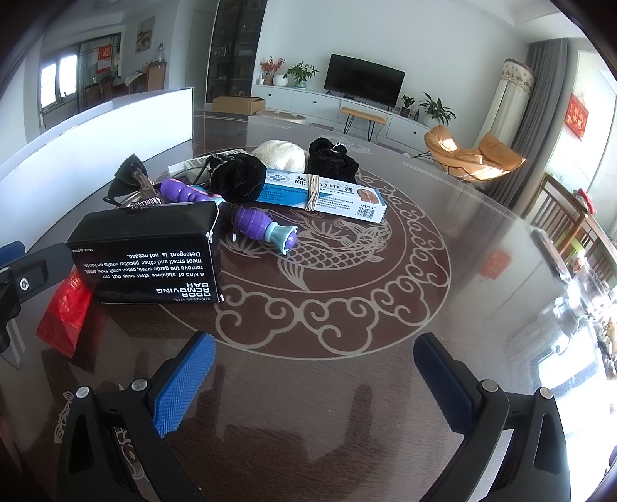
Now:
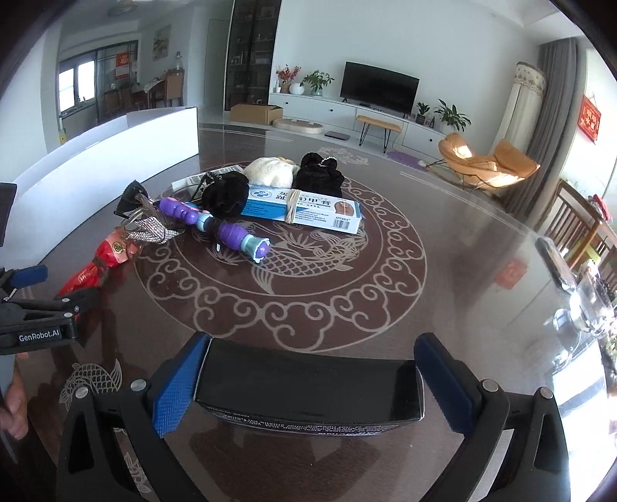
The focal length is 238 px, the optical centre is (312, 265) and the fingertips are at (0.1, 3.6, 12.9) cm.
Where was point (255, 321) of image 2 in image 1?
[294, 323]
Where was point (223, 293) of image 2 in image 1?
[249, 292]
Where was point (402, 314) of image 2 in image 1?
[439, 305]
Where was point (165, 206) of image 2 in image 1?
[168, 188]
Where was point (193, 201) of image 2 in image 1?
[198, 185]
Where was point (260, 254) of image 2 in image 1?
[289, 244]
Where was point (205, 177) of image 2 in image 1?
[210, 159]
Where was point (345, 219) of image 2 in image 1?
[370, 207]
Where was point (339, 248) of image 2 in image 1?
[366, 238]
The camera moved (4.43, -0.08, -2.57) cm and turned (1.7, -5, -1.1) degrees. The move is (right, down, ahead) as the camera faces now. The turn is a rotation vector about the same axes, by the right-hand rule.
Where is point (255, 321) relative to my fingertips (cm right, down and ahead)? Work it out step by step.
Match in image 1: (294, 323)
Lens distortion: small
With the camera's turn undone = (294, 323) rotated by (-1.7, 5, 1.1) degrees = (314, 330)
Shift in x = 314 − 255 = 59 px
Pixels from centre = 314 − 312 = 2 px
Depth = (focal length × move right − pixels from centre × move ahead) / shift = (238 × 4.43 − 2 × (-2.57)) / 59 = (1054.34 − (-5.14)) / 59 = 1059.48 / 59 = 18.0 cm
Right of the camera ≈ -4.5 cm
Down from the camera ≈ 4.3 cm
Offset = (right, down, depth) − fingertips = (-4.5, 4.3, 18.0) − (0.1, 3.6, 12.9) = (-4.6, 0.7, 5.1) cm
Between the fingers? no
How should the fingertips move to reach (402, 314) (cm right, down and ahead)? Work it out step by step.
Match in image 1: (439, 305)
Lens distortion: too large to triangulate
Depth by eye ≈ 19.9 cm
Right of the camera ≈ 8.1 cm
Down from the camera ≈ 4.3 cm
Offset = (right, down, depth) − fingertips = (8.1, 4.3, 19.9) − (0.1, 3.6, 12.9) = (8.0, 0.7, 7.0) cm
Between the fingers? no
